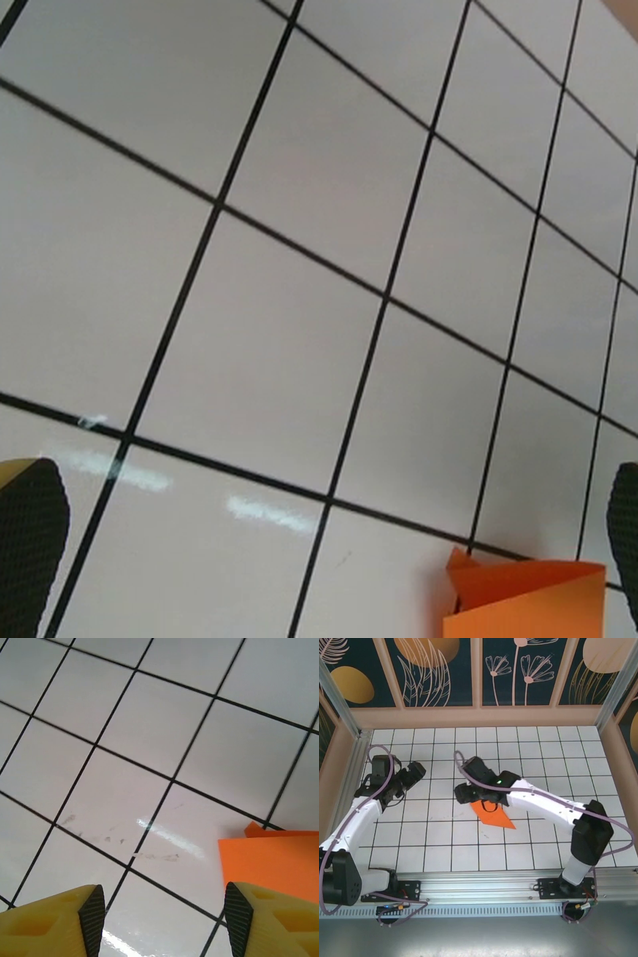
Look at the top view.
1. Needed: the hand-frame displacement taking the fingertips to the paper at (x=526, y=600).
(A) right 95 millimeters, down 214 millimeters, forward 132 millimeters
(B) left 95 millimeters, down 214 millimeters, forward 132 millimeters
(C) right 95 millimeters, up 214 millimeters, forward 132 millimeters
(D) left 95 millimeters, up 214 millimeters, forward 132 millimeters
A
